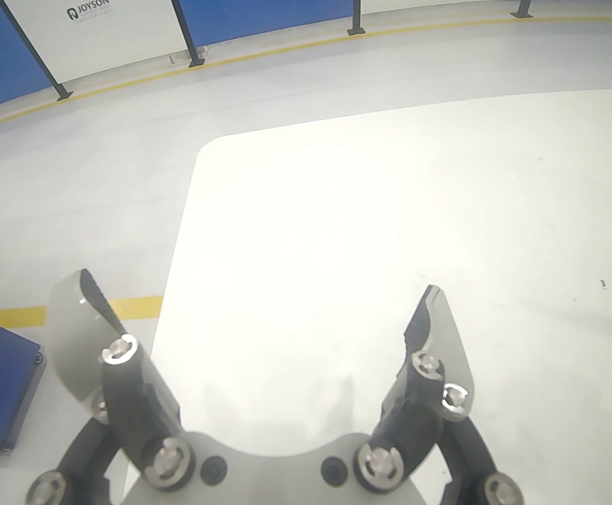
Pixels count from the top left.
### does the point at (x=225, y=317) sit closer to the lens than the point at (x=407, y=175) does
yes

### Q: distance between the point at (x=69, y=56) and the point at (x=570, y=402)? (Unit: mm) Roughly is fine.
4034

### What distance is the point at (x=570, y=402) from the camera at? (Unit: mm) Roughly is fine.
234

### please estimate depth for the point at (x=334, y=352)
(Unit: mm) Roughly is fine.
277

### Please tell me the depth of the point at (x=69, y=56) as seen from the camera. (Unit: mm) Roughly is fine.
2566

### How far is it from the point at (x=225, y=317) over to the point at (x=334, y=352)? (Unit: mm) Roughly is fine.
125

